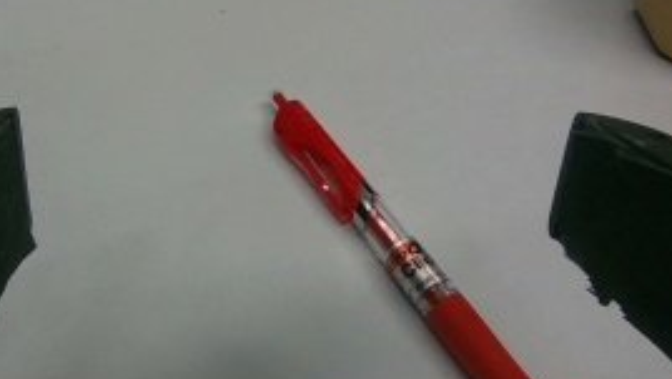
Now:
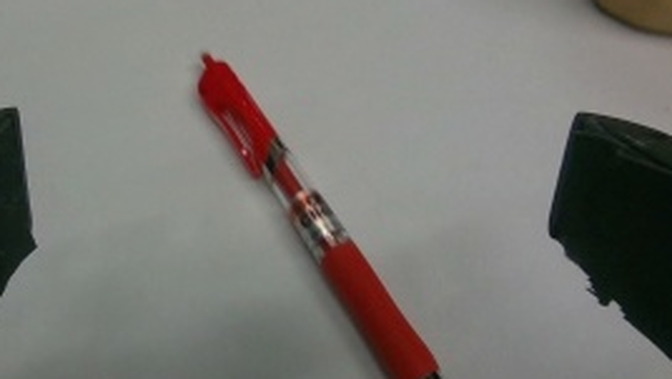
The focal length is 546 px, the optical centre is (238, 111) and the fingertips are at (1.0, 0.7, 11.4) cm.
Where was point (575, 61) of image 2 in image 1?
[645, 107]
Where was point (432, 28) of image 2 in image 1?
[495, 71]
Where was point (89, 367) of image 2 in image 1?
out of view
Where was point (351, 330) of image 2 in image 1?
[451, 368]
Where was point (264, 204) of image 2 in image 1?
[355, 250]
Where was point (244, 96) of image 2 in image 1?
[325, 139]
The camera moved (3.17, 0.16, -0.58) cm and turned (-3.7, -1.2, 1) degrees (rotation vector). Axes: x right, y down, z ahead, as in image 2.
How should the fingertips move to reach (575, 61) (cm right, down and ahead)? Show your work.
Match in image 1: (645, 107)
Lens distortion: small
Corrected for the turn = (645, 107) rotated by (3.7, 1.2, -1) degrees = (664, 64)
Disparity in x = 664 - 575 = 89 px
Pixels from centre = 664 - 238 = 426 px
Depth = (focal length × move right - pixels from centre × move ahead) / disparity = (546 × 3.17 - 426 × (-0.58)) / 89 = (1730.82 - (-247.08)) / 89 = 1977.9 / 89 = 22.2 cm
Right of the camera = (x - centre x) × depth / focal length = (575 - 238) × 22.2 / 546 = 13.7 cm
Down from the camera = (y - centre y) × depth / focal length = (61 - 111) × 22.2 / 546 = -2.0 cm
From the fingertips = (right, down, depth) - fingertips = (13.7, -2.0, 22.2) - (1.0, 0.7, 11.4) = (12.7, -2.7, 10.8) cm
Between the fingers? no
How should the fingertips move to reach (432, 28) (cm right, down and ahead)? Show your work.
Match in image 1: (495, 71)
Lens distortion: small
Corrected for the turn = (495, 71) rotated by (3.7, 1.2, -1) degrees = (510, 30)
Disparity in x = 510 - 432 = 78 px
Pixels from centre = 510 - 238 = 272 px
Depth = (focal length × move right - pixels from centre × move ahead) / disparity = (546 × 3.17 - 272 × (-0.58)) / 78 = (1730.82 - (-157.76)) / 78 = 1888.58 / 78 = 24.2 cm
Right of the camera = (x - centre x) × depth / focal length = (432 - 238) × 24.2 / 546 = 8.6 cm
Down from the camera = (y - centre y) × depth / focal length = (28 - 111) × 24.2 / 546 = -3.7 cm
From the fingertips = (right, down, depth) - fingertips = (8.6, -3.7, 24.2) - (1.0, 0.7, 11.4) = (7.6, -4.4, 12.8) cm
Between the fingers? no
